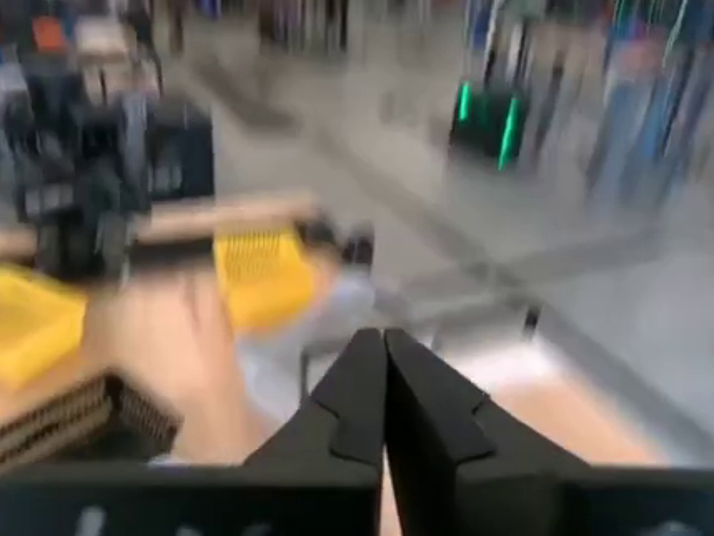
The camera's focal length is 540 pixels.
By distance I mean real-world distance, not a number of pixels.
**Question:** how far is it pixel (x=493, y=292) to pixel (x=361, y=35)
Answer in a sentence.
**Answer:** The straight-line distance between pixel (x=493, y=292) and pixel (x=361, y=35) is 3.70 m.

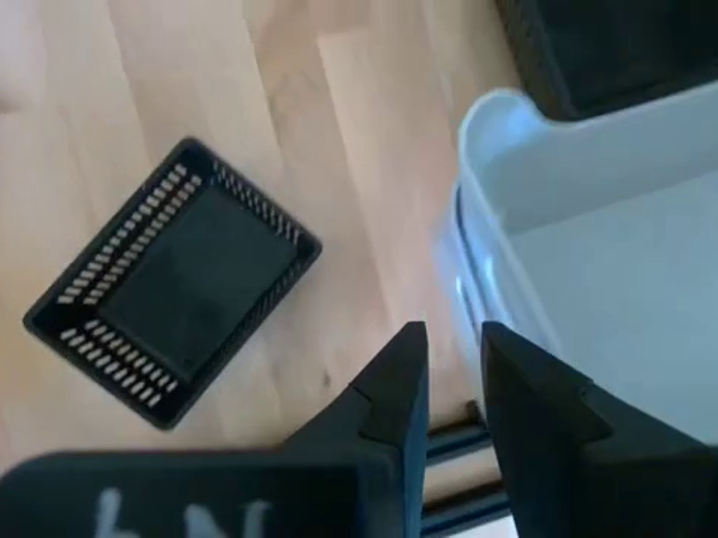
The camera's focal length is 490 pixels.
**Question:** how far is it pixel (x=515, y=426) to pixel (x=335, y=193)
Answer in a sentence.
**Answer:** The straight-line distance between pixel (x=515, y=426) and pixel (x=335, y=193) is 0.31 m.

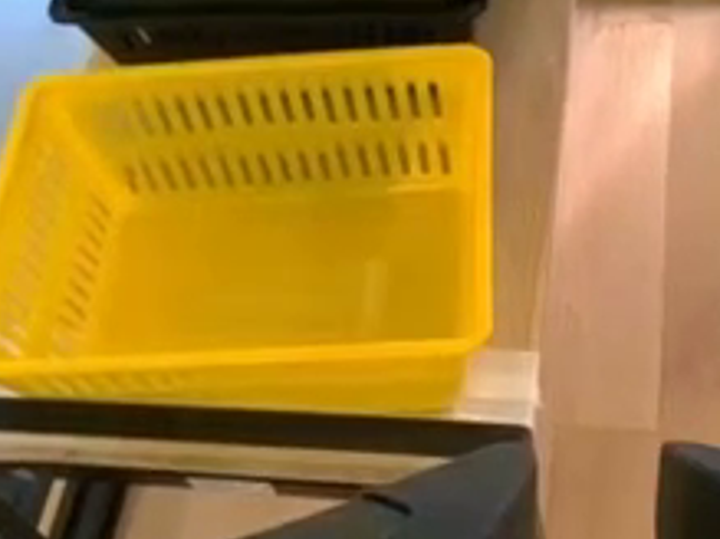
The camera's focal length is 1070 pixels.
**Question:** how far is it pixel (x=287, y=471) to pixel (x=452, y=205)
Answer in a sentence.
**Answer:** The straight-line distance between pixel (x=287, y=471) and pixel (x=452, y=205) is 0.12 m.

